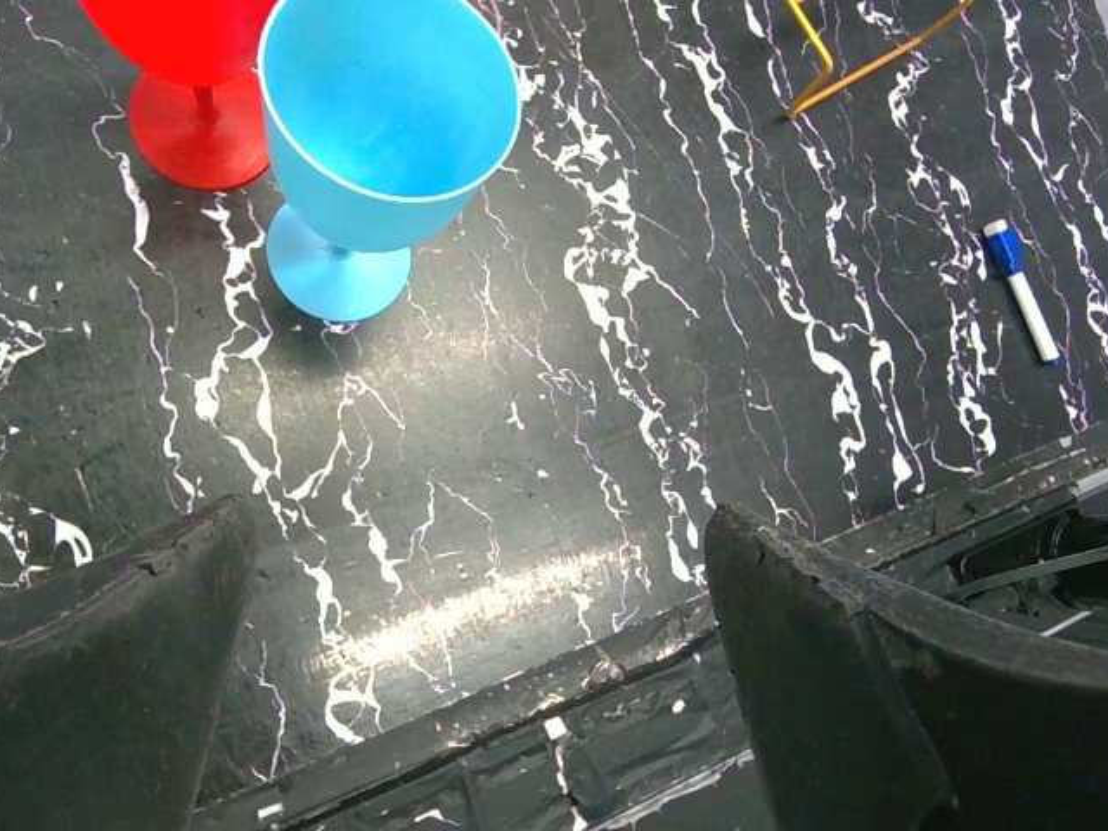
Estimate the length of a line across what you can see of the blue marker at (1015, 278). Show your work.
True span ~ 10.8 cm
Edge pixels: (995, 223), (1046, 363)
Span in pixels = sqrt((1046 - 995)**2 + (363 - 223)**2) = 149 px
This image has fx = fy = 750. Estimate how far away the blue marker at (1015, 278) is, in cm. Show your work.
Depth = focal length * true span / span in pixels = 750 * 10.8 / 149 = 54.4 cm
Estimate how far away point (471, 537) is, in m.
0.399
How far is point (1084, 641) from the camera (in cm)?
52.3
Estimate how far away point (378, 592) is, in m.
0.381
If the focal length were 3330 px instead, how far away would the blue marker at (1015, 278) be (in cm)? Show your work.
Depth = focal length * true span / span in pixels = 3330 * 10.8 / 149 = 241.4 cm
